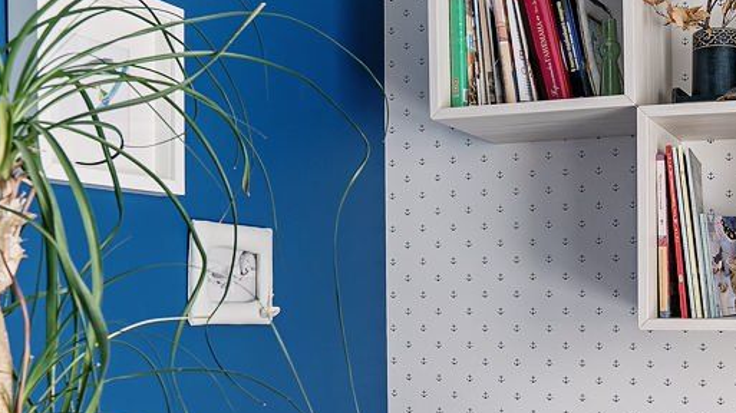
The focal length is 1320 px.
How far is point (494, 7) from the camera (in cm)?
216.5
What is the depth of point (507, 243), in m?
2.422
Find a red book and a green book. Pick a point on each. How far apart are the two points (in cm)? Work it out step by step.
Red book: pixel (676, 235), depth ≈ 209.4 cm
Green book: pixel (456, 23), depth ≈ 214.2 cm
Offset in the image plane ≈ 49.5 cm
Depth offset = 214.2 − 209.4 = 4.8 cm
Distance = √(offset in the image plane² + depth offset²) = √(49.5² + 4.8²) = 49.7 cm
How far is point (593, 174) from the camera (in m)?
2.368
